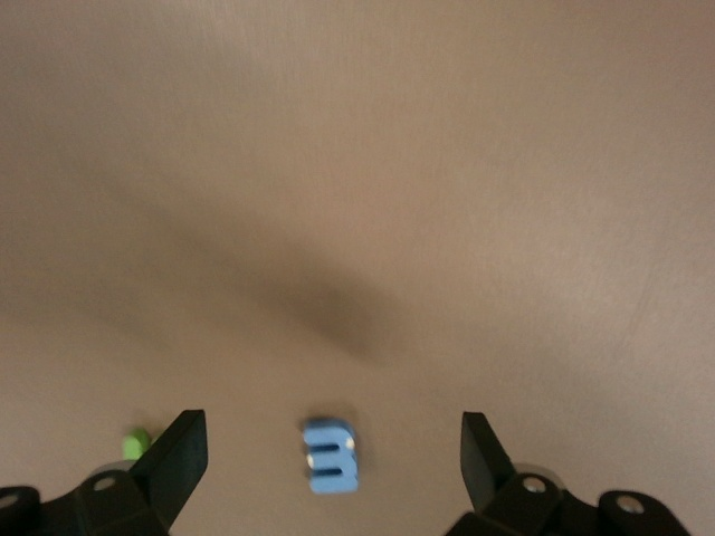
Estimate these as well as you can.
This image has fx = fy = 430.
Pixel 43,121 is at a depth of 0.18 meters.
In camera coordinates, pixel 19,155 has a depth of 0.19 meters.
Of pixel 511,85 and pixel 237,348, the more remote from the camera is pixel 237,348.
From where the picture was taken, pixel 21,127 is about 0.18 meters away.
